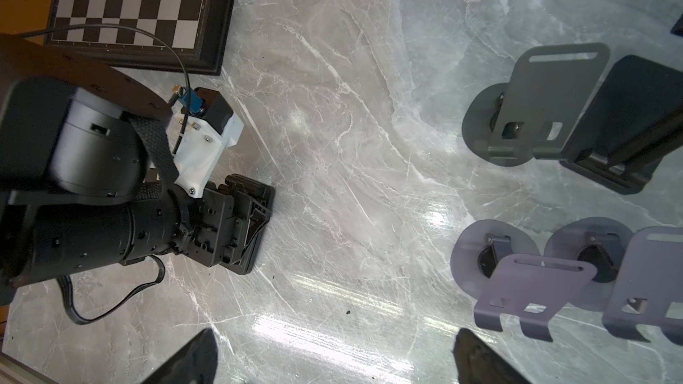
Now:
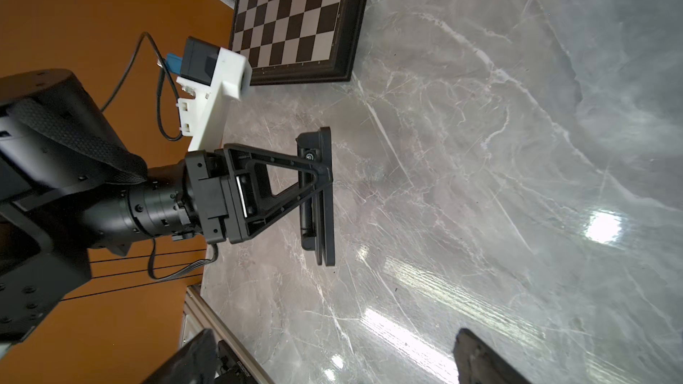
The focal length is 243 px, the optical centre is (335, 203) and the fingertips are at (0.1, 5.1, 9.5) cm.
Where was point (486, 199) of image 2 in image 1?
[340, 185]
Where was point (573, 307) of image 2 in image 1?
[398, 260]
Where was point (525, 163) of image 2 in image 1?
[365, 156]
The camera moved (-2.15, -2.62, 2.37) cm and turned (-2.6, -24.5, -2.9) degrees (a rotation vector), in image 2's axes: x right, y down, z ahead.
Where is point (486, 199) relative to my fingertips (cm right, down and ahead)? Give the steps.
In image 1: (340, 185)
Lens distortion: small
Without the rotation = (340, 185) rotated by (2.6, 24.5, 2.9) degrees = (453, 174)
Parallax in x = 453 - 486 = -33 px
Pixels from centre = 453 - 335 = 118 px
Depth = (focal length × move right - pixels from centre × move ahead) / parallax = (243 × (-2.15) - 118 × 2.37) / (-33) = (-522.45 - 279.66) / (-33) = -802.11 / (-33) = 24.3 cm
Right of the camera = (x - centre x) × depth / focal length = (486 - 335) × 24.3 / 243 = 15.1 cm
Down from the camera = (y - centre y) × depth / focal length = (199 - 203) × 24.3 / 243 = -0.4 cm
From the fingertips = (right, down, depth) - fingertips = (15.1, -0.4, 24.3) - (0.1, 5.1, 9.5) = (15.0, -5.5, 14.8) cm
Is that point where the fingertips would close? no
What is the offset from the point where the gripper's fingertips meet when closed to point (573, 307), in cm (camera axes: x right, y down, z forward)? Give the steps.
In image 1: (398, 260)
Lens distortion: small
Without the rotation = (398, 260) rotated by (2.6, 24.5, 2.9) degrees = (526, 267)
Parallax in x = 526 - 573 = -47 px
Pixels from centre = 526 - 335 = 191 px
Depth = (focal length × move right - pixels from centre × move ahead) / parallax = (243 × (-2.15) - 191 × 2.37) / (-47) = (-522.45 - 452.67) / (-47) = -975.12 / (-47) = 20.7 cm
Right of the camera ≈ 20.4 cm
Down from the camera ≈ 8.3 cm
From the fingertips = (right, down, depth) - fingertips = (20.4, 8.3, 20.7) - (0.1, 5.1, 9.5) = (20.3, 3.2, 11.2) cm
Is that point where the fingertips would close? no
